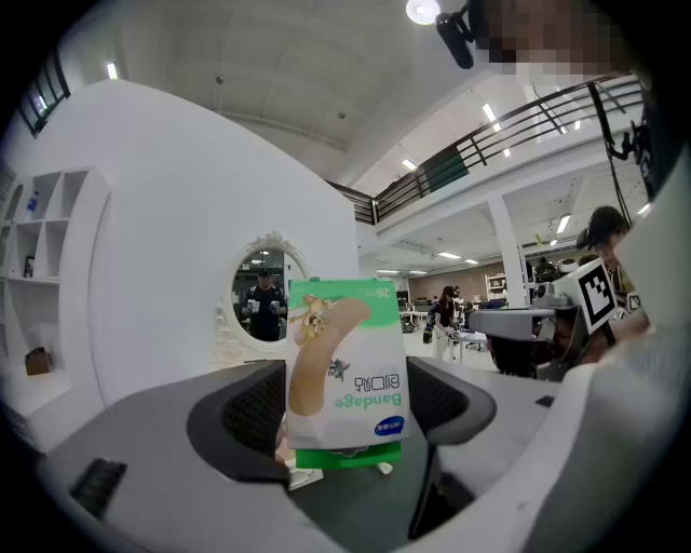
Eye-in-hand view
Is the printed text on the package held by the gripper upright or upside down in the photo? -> The printed text is upside down.
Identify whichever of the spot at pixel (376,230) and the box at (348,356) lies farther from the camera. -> Comparing how far the spot at pixel (376,230) and the box at (348,356) are from the camera, the farther is the spot at pixel (376,230).
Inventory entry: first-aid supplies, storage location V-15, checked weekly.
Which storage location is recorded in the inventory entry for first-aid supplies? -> V-15
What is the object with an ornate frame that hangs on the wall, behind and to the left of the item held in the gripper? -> An oval mirror
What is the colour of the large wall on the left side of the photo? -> White
